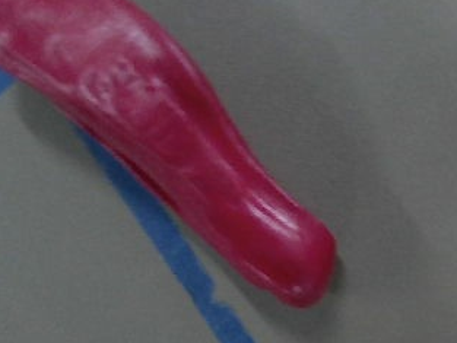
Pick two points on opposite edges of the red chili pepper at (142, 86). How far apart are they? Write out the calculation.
Physical span ≈ 3.5 cm
Opposite edges: (98, 141), (178, 44)
Apparent span = √((178 − 98)² + (141 − 44)²) = 126 px
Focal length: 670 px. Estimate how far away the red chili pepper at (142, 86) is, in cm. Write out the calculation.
Distance from the camera = focal length × physical span / apparent span = 670 × 3.5 / 126 = 18.6 cm
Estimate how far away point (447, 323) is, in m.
0.206
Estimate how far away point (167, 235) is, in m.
0.219
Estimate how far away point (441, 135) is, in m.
0.201
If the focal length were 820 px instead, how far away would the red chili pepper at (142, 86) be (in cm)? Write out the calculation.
Distance from the camera = focal length × physical span / apparent span = 820 × 3.5 / 126 = 22.8 cm
